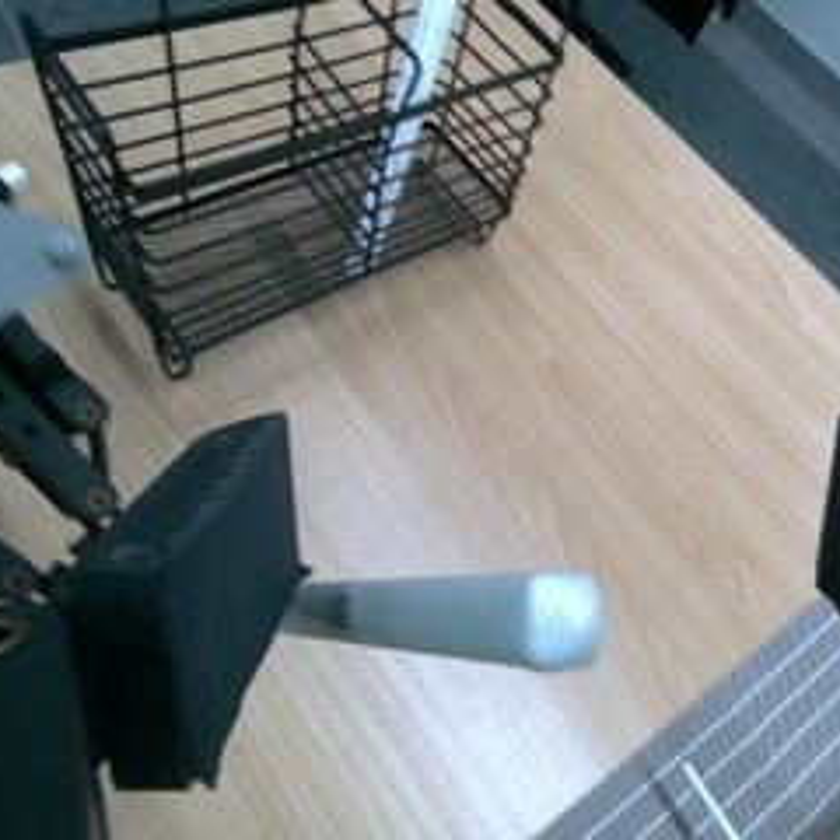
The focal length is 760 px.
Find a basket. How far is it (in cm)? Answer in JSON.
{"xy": [260, 190], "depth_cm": 41.8}
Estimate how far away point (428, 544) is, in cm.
34.5
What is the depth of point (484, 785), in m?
0.299
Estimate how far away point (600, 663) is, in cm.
33.4
